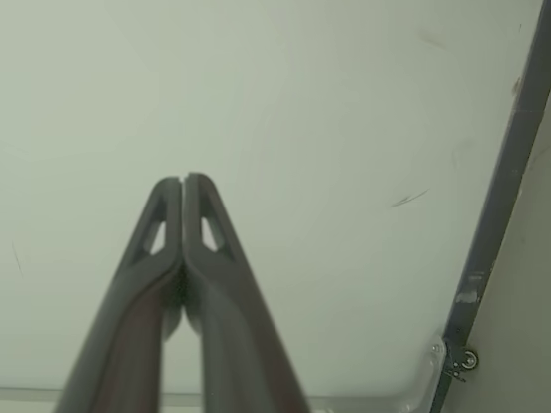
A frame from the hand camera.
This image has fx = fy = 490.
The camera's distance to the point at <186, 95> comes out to 78 cm.
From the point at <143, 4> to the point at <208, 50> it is 12 cm.
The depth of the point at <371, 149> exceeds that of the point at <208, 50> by 14 cm.
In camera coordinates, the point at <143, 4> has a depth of 70 cm.
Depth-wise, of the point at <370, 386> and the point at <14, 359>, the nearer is the point at <14, 359>.
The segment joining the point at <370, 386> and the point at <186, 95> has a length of 79 cm.
